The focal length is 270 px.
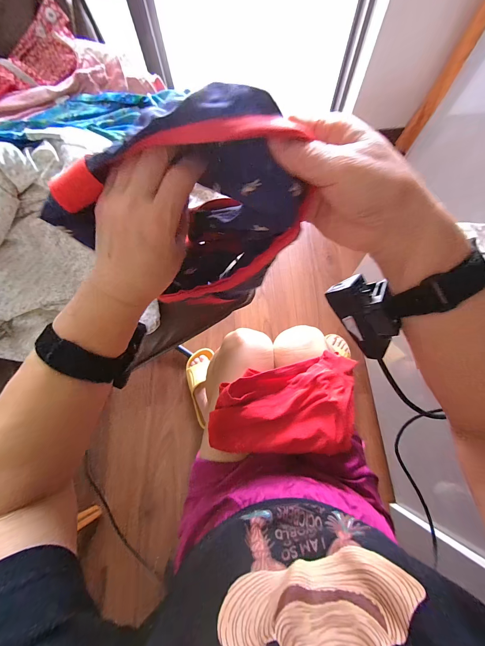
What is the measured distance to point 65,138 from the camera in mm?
391

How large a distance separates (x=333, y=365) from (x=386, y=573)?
0.852 ft

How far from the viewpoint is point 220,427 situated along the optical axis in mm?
417

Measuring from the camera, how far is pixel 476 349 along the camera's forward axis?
0.198 metres

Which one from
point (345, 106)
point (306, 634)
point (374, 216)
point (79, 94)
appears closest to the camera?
point (374, 216)

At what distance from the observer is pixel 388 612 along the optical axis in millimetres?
205

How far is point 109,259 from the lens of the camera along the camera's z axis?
0.211 meters

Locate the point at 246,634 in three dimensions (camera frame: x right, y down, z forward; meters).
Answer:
(0.003, 0.241, 0.208)

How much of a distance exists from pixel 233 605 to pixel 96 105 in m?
0.728

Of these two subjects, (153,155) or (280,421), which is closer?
(153,155)

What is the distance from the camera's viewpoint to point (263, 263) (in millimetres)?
235

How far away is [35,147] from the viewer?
38.1 centimetres

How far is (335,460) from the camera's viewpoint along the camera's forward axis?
0.442 meters

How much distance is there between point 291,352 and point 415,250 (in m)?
0.316

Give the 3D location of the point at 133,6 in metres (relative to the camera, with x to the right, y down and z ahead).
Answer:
(-0.319, -0.929, 0.788)

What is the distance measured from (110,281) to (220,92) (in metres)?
0.153

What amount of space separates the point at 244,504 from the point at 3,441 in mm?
312

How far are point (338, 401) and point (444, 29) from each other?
118.9 cm

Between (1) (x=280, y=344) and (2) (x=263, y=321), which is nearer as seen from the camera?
(1) (x=280, y=344)

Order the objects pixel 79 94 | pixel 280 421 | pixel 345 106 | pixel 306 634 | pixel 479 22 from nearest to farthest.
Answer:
pixel 306 634
pixel 280 421
pixel 79 94
pixel 479 22
pixel 345 106

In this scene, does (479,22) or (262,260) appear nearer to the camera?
(262,260)

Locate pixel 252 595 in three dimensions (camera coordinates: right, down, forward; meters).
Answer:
(0.009, 0.242, 0.238)

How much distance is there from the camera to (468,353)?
7.94 inches
